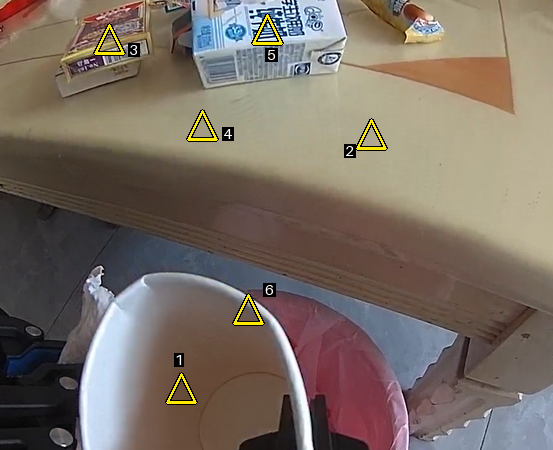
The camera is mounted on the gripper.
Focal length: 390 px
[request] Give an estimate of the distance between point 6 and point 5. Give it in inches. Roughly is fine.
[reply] 7 inches
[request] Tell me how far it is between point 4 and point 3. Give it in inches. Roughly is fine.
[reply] 4 inches
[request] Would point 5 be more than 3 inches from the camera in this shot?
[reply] Yes
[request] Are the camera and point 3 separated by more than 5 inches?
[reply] Yes
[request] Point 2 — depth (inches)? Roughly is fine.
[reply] 8 inches
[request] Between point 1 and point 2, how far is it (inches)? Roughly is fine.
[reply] 6 inches
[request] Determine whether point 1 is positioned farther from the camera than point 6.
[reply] Yes
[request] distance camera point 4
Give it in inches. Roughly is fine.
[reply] 8 inches
